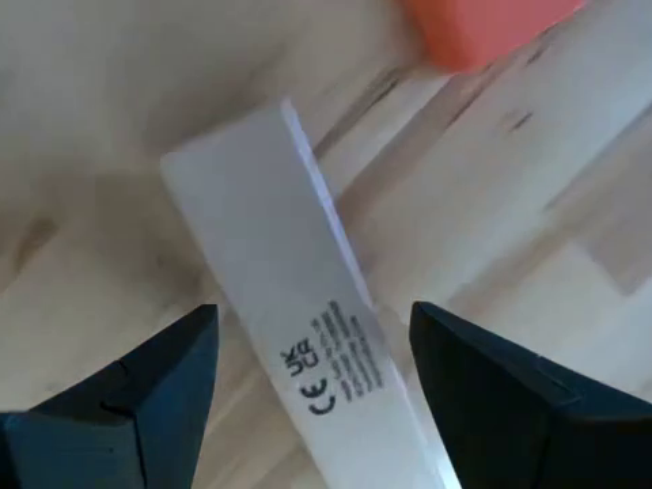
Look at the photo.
Operator: Is the red block seen at (486, 27) left of the claw?
1) No 2) Yes
Robot: 1) No
Operator: State whether the white printed strip lies to the right or left of the red block seen at (486, 27) as seen in the image.
1) right 2) left
Robot: 2) left
Operator: With respect to the picture, does the white printed strip head down or up to reach the red block seen at (486, 27)?
1) down 2) up
Robot: 2) up
